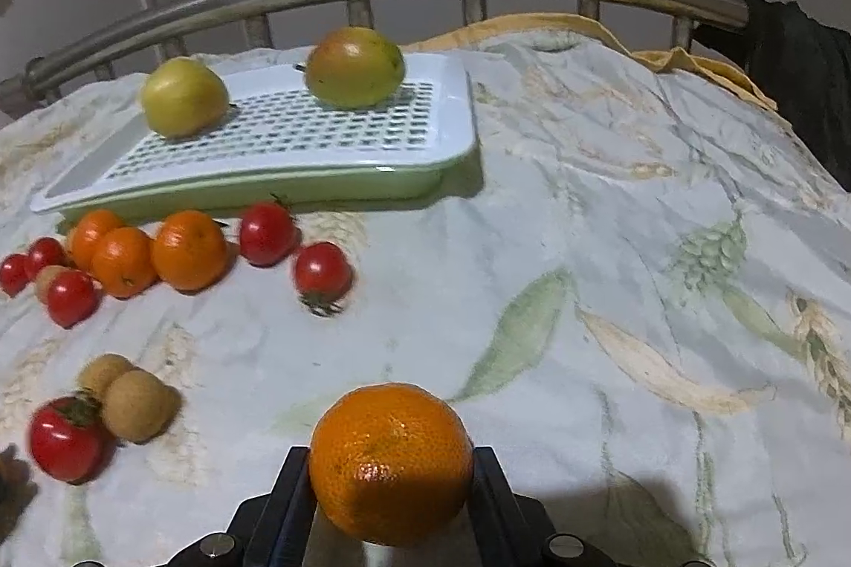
**Question:** Is the orange near (x=391, y=450)'s width bigger than 2 cm?
**Answer:** yes

**Question:** I want to know how far the orange near (x=391, y=450) is from the camera.
**Answer:** 10.0 cm

